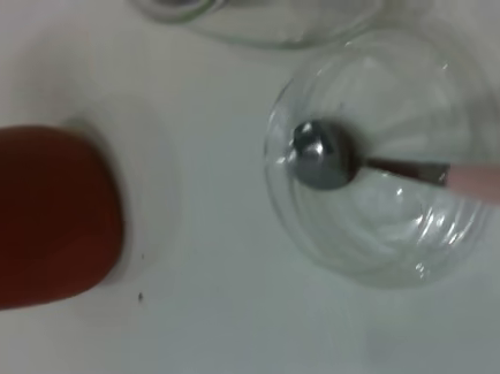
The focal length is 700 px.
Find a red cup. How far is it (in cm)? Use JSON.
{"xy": [32, 221], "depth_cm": 33.0}
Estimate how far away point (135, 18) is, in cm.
32.9
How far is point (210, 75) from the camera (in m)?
0.302
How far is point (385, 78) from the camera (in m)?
0.242
